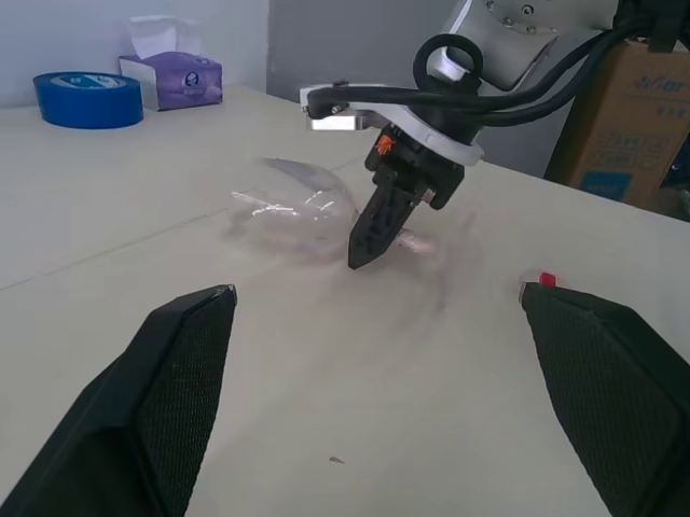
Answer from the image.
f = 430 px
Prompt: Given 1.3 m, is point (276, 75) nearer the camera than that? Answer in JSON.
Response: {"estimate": true}

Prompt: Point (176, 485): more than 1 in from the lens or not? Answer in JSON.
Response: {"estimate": true}

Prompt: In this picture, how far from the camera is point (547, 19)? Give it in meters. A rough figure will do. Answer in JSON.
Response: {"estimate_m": 0.23}

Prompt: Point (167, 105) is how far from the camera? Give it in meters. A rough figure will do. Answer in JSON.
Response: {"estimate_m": 0.64}

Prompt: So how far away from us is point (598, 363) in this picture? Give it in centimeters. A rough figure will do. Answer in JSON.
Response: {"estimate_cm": 7}

